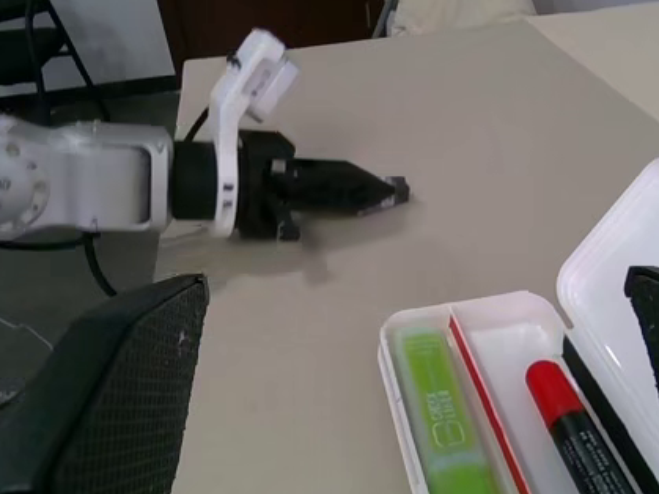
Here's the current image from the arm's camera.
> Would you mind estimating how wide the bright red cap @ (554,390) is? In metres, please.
about 0.017 metres
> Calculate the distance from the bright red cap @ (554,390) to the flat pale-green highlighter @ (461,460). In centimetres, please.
about 5.2 centimetres
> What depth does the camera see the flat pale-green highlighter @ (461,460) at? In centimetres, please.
about 24.7 centimetres
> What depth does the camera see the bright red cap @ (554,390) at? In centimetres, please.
about 26.6 centimetres
